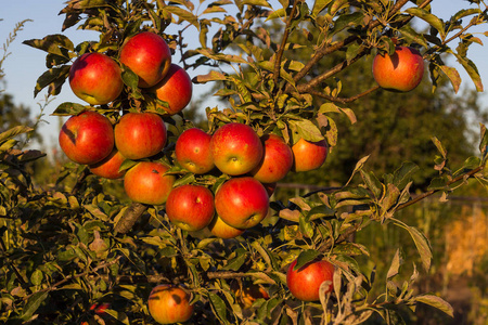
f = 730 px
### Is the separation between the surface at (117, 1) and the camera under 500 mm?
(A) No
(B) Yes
A

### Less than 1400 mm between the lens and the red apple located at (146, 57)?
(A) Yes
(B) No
A

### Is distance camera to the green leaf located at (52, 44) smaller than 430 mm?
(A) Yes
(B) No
B

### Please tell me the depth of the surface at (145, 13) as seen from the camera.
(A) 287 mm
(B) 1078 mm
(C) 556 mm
B

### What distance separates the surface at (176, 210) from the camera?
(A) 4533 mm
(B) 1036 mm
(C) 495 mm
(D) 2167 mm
B

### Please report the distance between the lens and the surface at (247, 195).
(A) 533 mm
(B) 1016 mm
B

